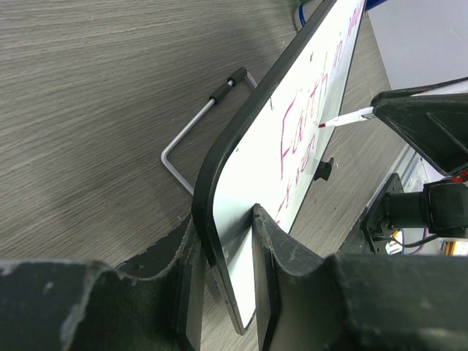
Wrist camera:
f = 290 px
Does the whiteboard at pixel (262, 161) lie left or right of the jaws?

right

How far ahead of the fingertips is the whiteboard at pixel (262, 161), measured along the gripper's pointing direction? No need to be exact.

1 centimetre

